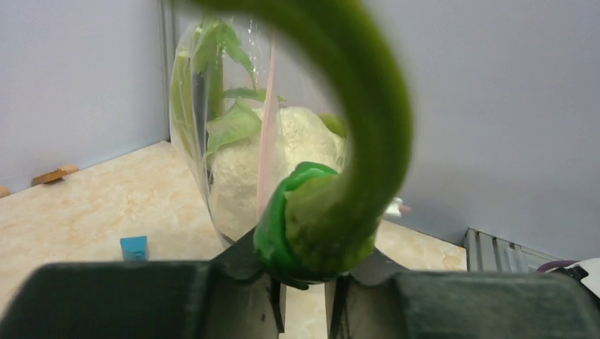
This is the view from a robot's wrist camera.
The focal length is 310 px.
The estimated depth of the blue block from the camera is 15.4 inches.
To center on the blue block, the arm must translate left.
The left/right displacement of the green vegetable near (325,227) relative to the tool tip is 0.2 inches right.
